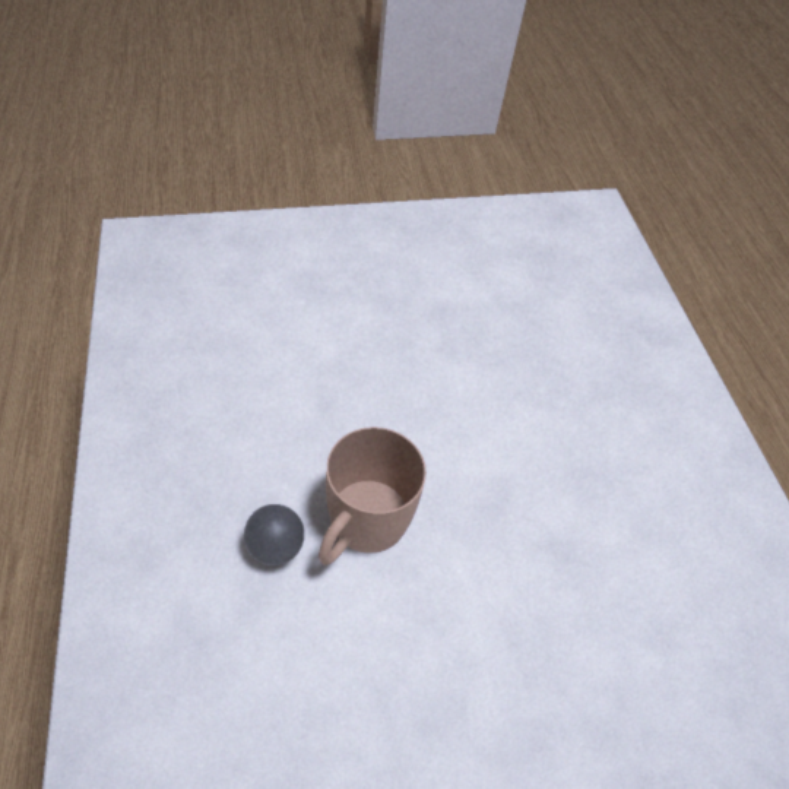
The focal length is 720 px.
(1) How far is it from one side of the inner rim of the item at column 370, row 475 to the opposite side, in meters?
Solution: 0.085
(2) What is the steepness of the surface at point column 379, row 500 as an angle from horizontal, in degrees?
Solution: 0
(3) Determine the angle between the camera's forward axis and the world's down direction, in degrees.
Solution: 37
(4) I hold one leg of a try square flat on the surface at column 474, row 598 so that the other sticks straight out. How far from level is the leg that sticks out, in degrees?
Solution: 90
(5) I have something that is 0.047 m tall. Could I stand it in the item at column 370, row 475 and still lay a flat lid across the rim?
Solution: Yes
